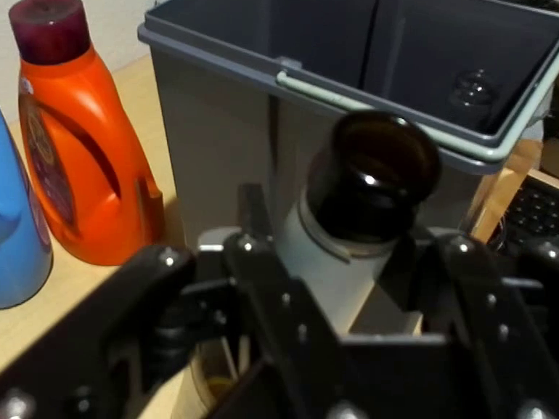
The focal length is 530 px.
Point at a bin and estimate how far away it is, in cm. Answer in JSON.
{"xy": [305, 38], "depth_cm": 42.2}
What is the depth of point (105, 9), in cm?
88.9
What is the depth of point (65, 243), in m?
0.644
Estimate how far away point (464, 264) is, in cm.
11.9
